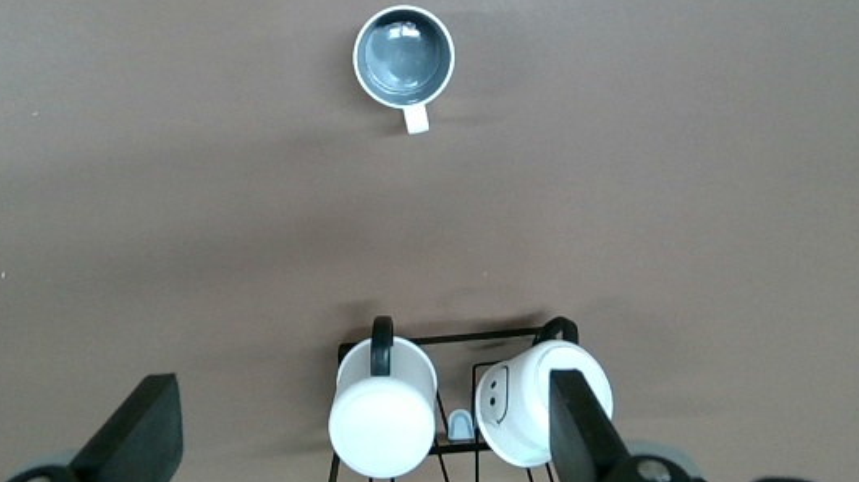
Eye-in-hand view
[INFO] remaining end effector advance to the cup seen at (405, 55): 438 millimetres.
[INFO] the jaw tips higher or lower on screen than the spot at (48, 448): Higher.
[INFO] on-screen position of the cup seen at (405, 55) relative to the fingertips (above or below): Above.
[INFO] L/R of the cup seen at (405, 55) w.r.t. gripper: Right.
